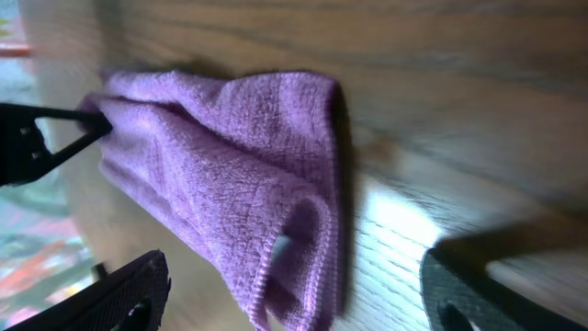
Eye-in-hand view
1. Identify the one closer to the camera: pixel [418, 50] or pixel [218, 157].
pixel [418, 50]
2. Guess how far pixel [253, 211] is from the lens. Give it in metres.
0.115 metres
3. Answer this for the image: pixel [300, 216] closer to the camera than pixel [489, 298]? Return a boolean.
false
